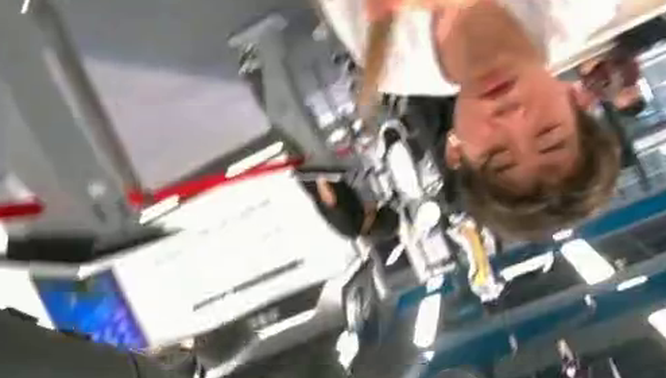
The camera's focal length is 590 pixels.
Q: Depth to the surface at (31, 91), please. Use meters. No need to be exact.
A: 1.34
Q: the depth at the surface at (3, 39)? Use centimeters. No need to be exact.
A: 135
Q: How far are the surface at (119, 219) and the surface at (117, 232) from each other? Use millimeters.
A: 33
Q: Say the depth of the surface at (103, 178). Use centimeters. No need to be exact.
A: 139
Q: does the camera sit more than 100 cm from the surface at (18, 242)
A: Yes
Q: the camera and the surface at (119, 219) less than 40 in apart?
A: No
